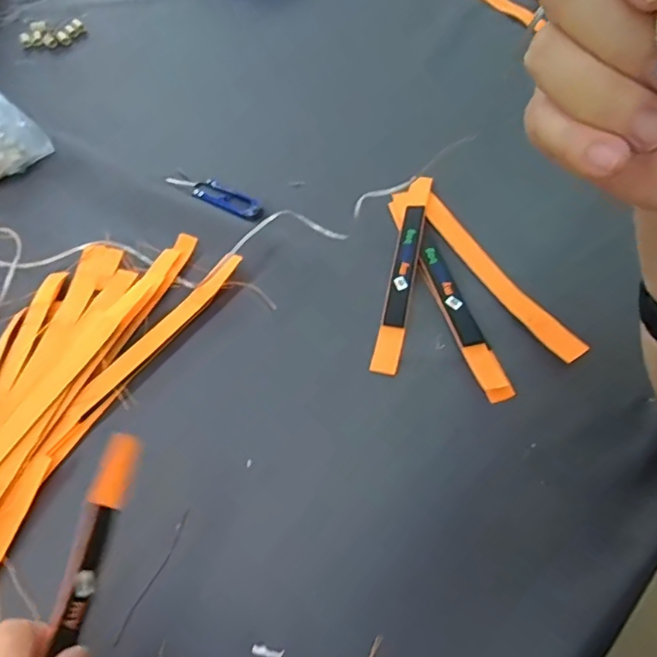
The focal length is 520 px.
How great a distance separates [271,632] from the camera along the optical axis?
322mm

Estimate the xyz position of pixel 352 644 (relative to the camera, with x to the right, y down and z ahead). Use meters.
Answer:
(0.015, 0.197, 0.323)

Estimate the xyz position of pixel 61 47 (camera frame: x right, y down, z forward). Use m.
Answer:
(-0.356, -0.374, 0.691)

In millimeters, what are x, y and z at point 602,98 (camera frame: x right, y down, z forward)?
(82, -69, 155)

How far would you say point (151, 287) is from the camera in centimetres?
44.6

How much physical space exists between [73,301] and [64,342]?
4.6 cm

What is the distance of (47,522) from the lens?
35.7cm

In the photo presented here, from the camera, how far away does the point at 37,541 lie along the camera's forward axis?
0.350 m

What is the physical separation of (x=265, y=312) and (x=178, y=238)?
0.117m

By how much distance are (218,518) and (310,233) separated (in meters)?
0.240

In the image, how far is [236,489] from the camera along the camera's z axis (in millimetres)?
364

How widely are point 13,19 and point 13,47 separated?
68mm

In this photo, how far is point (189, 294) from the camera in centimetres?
45.4

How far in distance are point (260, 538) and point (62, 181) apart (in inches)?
17.20

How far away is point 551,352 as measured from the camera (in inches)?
15.92

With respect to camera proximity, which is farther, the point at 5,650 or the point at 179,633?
the point at 179,633

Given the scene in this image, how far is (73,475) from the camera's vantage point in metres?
0.373

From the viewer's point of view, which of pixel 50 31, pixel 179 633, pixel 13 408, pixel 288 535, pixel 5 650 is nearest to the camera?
pixel 5 650

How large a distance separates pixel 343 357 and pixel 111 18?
629 millimetres

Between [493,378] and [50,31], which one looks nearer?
[493,378]

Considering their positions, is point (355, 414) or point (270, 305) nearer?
point (355, 414)

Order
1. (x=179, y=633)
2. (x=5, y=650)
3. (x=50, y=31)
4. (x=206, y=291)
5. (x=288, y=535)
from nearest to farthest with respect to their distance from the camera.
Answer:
1. (x=5, y=650)
2. (x=179, y=633)
3. (x=288, y=535)
4. (x=206, y=291)
5. (x=50, y=31)

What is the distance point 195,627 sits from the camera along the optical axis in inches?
12.47
